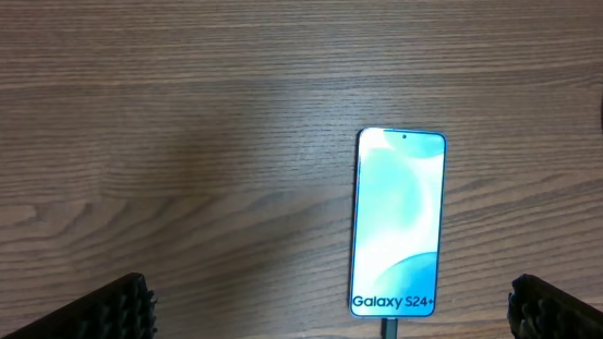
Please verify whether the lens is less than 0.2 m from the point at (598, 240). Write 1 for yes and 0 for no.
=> 0
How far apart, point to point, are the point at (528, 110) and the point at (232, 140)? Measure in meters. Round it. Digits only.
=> 0.26
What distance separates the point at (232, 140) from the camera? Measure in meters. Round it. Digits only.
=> 0.29
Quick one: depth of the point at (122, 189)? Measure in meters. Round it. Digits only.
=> 0.28
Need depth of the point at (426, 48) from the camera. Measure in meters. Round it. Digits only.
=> 0.30
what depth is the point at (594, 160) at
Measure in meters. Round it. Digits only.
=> 0.31
